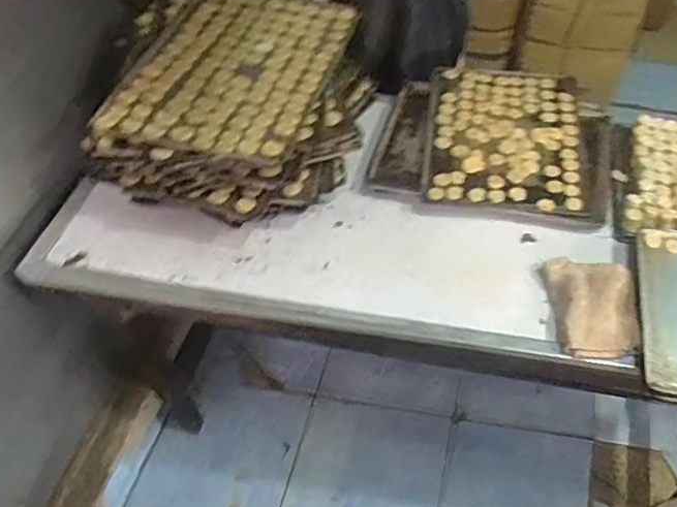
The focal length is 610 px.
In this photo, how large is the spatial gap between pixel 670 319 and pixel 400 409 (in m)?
0.940

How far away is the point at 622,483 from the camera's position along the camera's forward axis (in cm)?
154.5

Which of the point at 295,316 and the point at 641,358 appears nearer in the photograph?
the point at 641,358

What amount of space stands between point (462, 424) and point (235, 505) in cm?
66.5

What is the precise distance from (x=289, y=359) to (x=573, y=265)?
1025 mm

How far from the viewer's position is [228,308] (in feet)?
3.626

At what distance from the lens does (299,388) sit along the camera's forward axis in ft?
6.023

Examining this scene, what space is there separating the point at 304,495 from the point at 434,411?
16.53 inches

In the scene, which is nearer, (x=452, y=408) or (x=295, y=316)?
(x=295, y=316)

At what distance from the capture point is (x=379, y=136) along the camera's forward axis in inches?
49.42

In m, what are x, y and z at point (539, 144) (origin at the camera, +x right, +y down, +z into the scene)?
(0.424, -0.232, 1.241)

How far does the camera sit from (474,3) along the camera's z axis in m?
2.383

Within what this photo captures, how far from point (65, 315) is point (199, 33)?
0.695 m

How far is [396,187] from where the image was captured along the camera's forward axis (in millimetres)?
1203

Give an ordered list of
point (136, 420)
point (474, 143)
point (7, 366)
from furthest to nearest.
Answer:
point (136, 420), point (7, 366), point (474, 143)

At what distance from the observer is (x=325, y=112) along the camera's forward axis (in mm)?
1101

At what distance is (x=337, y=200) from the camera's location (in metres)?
1.214

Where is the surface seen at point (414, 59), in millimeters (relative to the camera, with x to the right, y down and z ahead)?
(210, -511, 1629)

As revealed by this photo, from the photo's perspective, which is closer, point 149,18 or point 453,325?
point 453,325

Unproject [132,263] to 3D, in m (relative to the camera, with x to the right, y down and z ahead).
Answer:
(-0.359, 0.022, 1.199)

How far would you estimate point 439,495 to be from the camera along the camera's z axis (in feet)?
5.225

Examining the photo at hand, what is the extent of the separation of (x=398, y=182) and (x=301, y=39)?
1.088 feet

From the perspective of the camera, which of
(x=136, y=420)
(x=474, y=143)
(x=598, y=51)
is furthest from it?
(x=598, y=51)
